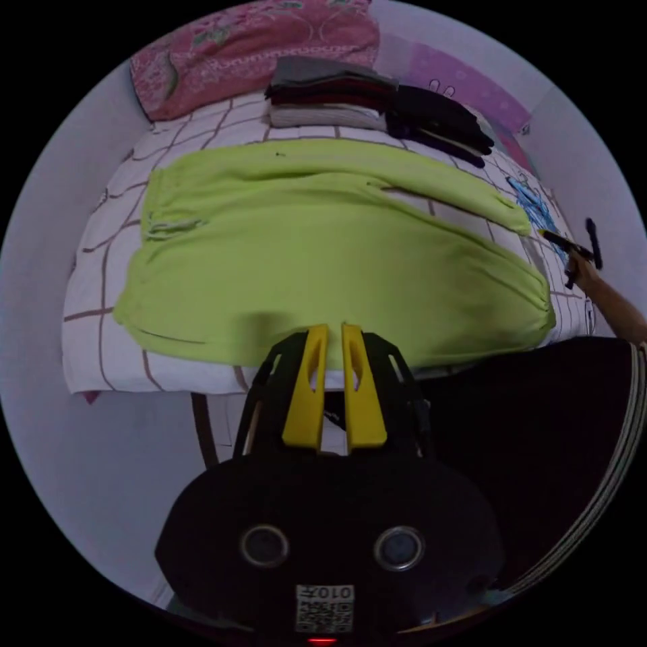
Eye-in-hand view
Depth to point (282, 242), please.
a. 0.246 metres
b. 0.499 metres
a
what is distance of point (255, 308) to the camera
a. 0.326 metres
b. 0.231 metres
b
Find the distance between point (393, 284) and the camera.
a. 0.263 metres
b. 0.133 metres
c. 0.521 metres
a
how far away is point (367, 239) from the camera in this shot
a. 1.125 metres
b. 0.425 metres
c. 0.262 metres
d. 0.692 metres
c
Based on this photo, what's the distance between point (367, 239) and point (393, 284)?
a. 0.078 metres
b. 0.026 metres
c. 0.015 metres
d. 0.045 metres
a
